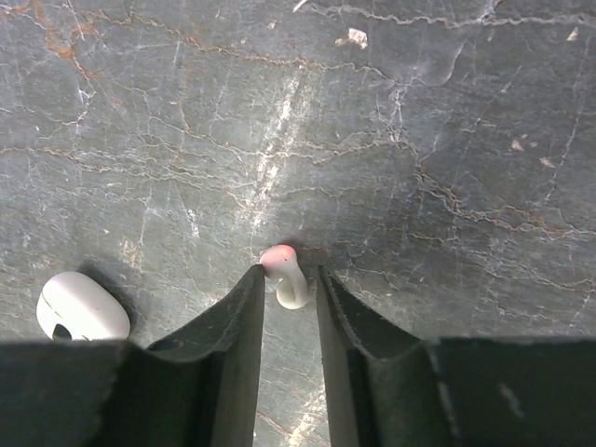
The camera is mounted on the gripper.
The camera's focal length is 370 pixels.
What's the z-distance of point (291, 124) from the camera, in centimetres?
Relative to the camera, point (291, 124) sits at a depth of 14 centimetres.
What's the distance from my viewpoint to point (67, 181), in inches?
Point (67, 181) lies at roughly 8 inches from the camera.
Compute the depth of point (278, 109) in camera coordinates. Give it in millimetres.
Measured from the camera, point (278, 109) is 141 millimetres away.
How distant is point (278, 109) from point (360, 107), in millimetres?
Point (360, 107) and point (278, 109) sit about 32 millimetres from each other.
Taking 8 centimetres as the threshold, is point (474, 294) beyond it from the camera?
Yes
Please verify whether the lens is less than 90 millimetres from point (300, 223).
No
